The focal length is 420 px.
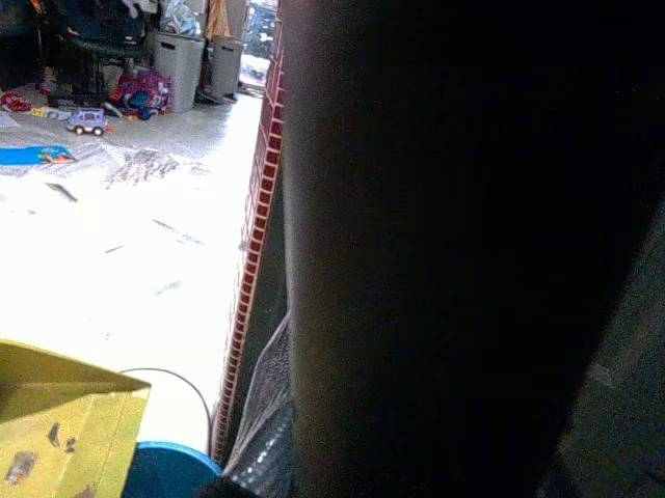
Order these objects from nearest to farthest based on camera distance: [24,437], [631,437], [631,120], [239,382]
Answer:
[631,120]
[631,437]
[24,437]
[239,382]

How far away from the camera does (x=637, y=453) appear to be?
0.449m

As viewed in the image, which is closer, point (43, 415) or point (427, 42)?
point (427, 42)

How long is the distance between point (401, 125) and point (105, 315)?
4.156 ft

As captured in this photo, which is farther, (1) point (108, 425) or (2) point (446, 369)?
(1) point (108, 425)

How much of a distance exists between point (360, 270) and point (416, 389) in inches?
0.83

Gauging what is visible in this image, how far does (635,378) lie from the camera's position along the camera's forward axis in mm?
433

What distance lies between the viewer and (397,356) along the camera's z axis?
6.5cm

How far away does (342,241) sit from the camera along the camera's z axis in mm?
60

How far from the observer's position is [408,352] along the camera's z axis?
0.211 feet

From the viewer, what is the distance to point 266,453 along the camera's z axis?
0.067m

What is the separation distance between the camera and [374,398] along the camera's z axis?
0.069m

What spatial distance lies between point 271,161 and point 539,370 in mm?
466

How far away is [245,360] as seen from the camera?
2.245ft

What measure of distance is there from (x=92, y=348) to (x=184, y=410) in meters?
0.293

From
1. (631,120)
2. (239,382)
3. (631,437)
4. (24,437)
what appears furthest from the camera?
(239,382)

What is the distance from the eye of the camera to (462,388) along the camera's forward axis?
0.064m

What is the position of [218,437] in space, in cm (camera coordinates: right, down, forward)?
(-22.4, 37.3, 81.3)

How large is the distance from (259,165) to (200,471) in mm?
457

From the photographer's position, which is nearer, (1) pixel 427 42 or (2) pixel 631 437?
(1) pixel 427 42

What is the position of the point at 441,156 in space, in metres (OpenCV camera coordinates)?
(0.013, -0.011, 0.053)

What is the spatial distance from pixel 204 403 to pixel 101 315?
15.70 inches

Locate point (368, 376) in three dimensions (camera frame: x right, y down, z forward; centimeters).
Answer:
(0.5, 2.2, 6.9)
